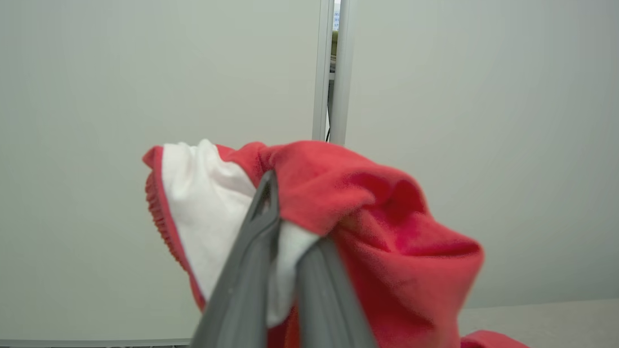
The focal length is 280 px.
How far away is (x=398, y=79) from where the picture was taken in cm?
65.2

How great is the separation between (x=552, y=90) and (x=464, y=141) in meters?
0.274

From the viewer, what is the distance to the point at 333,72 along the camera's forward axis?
2.080ft

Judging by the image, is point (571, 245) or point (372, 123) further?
point (571, 245)

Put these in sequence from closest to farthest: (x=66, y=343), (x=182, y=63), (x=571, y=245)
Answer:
(x=182, y=63), (x=66, y=343), (x=571, y=245)

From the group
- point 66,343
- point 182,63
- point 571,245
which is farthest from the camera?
point 571,245

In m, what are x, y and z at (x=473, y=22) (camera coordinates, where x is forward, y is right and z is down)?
(0.650, 0.382, -0.353)

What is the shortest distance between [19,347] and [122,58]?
79.7 centimetres

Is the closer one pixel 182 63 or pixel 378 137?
pixel 182 63

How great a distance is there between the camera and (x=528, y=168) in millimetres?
780

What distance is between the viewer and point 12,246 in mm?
566

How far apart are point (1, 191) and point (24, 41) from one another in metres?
0.333

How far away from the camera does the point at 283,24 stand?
0.577 metres

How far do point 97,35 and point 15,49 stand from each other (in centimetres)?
17.2

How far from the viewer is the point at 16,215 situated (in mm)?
553

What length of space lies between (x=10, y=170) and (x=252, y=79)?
0.570 metres

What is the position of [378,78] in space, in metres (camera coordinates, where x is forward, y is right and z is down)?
(0.643, 0.156, -0.220)

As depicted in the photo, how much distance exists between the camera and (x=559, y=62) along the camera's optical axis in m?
0.718

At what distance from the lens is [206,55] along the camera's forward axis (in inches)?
22.10

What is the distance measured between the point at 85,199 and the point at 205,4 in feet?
1.648

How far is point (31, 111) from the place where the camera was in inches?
20.28

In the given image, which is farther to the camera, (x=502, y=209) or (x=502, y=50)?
(x=502, y=209)

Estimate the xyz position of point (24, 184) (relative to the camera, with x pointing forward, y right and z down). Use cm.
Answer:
(54.3, -63.1, 2.5)
